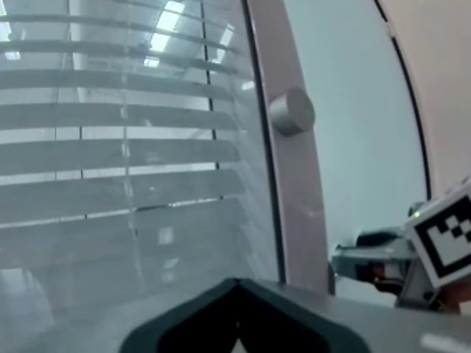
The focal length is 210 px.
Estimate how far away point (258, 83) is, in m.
0.126
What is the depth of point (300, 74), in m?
0.146
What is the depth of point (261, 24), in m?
0.134
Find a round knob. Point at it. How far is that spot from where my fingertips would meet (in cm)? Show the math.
Where the fingertips would meet: at (241, 269), depth ≈ 11.0 cm
Round knob: at (291, 111), depth ≈ 11.4 cm
Forward = object depth - fingertip depth = 11.4 - 11.0 = 0.4 cm
Right of the fingertips ≈ 2.9 cm
Down from the fingertips ≈ -9.0 cm
Straight-line distance = √(forward² + right² + down²) = √(0.4² + 2.9² + (-9.0)²) = 9.5 cm
